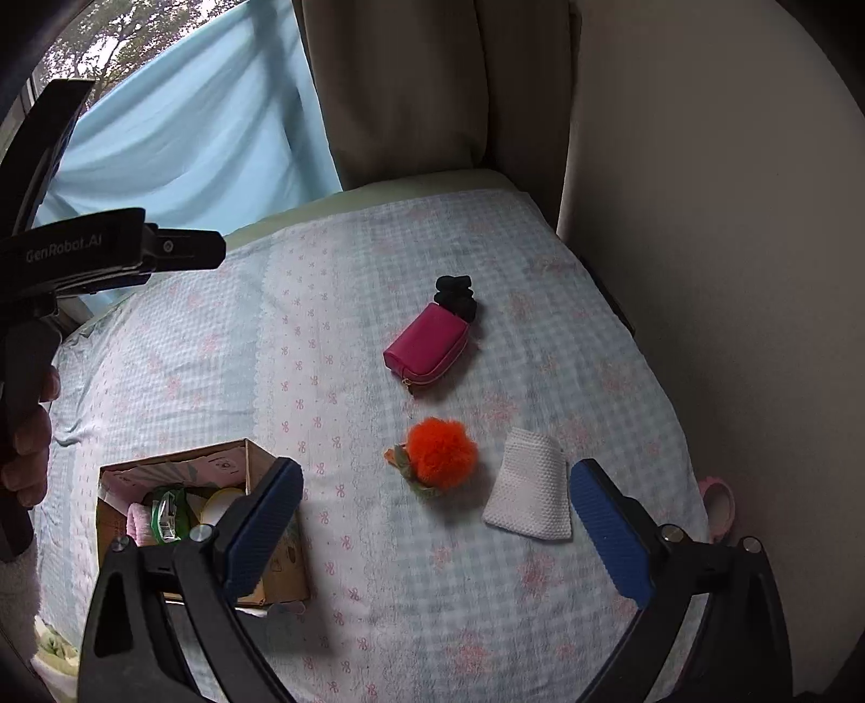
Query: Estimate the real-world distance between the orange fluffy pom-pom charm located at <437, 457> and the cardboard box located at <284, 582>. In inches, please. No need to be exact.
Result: 8 inches
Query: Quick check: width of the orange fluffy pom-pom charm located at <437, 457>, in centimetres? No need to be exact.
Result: 8 centimetres
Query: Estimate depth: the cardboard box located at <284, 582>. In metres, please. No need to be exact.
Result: 0.25 metres
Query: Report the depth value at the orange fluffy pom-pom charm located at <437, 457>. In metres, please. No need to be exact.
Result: 0.31 metres
